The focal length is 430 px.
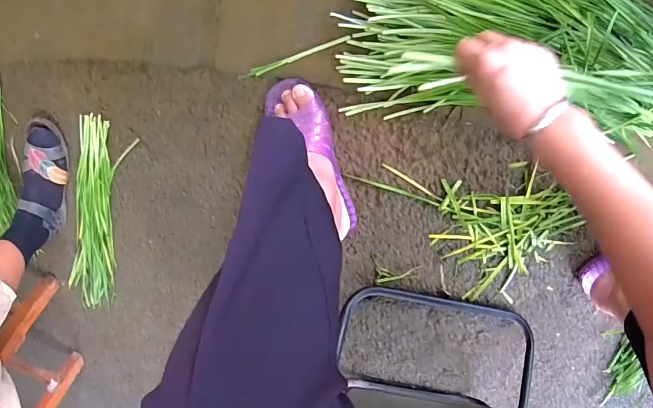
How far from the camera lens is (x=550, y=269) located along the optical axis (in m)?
0.601

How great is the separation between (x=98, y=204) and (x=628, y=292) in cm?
75.7

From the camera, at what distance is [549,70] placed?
0.303m

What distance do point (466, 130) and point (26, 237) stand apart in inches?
27.61

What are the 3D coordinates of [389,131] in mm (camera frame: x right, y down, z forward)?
(82, -98, 562)

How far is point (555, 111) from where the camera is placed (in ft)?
0.953

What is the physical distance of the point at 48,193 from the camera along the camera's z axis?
2.113ft

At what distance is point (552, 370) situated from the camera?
68.4 centimetres

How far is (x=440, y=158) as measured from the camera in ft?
1.849

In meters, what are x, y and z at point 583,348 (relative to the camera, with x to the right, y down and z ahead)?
(0.471, 0.246, 0.652)

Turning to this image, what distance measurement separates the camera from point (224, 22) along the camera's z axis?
52.4 cm

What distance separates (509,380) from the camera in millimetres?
711

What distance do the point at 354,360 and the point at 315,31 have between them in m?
0.559

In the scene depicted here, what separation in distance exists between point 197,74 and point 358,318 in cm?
46.4

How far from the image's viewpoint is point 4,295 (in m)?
0.510

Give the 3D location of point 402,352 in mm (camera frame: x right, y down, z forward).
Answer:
(135, 262, 724)
